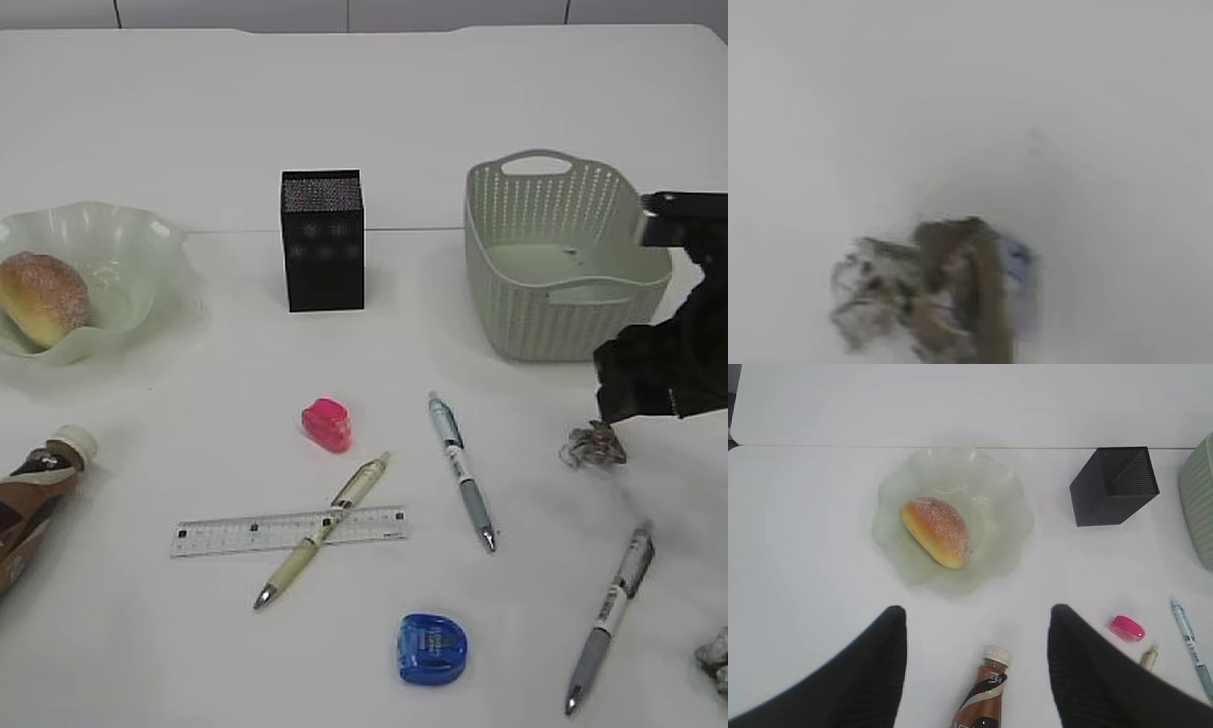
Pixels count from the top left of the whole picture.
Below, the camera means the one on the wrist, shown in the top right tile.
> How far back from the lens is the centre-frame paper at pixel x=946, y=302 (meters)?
Looks like 0.17 meters.
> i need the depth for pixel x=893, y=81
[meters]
Roughly 0.21 meters from the viewpoint.
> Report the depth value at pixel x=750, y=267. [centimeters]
Estimated at 20 centimeters.
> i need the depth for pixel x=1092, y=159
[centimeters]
20 centimeters or so.
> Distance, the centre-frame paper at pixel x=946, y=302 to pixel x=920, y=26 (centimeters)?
7 centimeters or so.
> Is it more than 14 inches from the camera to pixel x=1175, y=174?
nope
